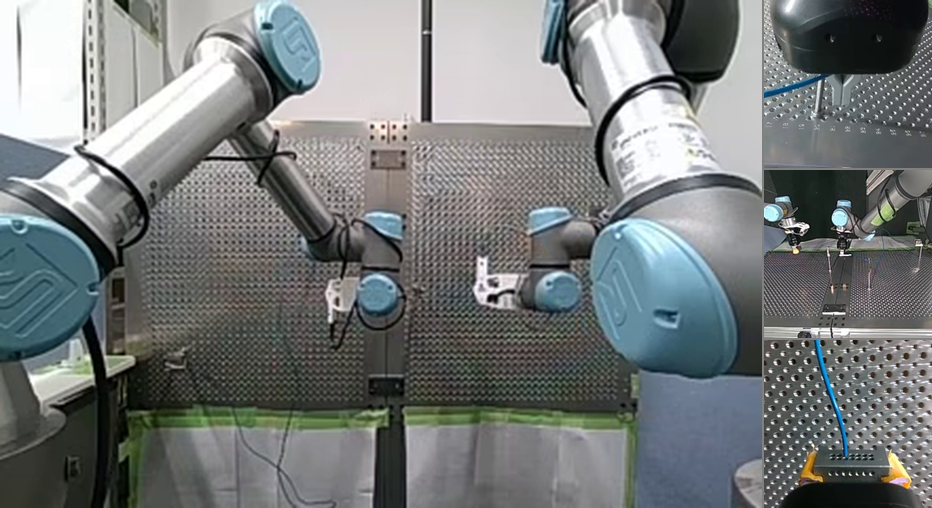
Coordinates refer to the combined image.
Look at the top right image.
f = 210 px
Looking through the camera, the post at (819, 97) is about 26cm away.
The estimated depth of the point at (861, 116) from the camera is 30cm.
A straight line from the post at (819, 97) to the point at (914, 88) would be 18cm long.
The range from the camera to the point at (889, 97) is 34cm.
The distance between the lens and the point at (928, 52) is 48cm.
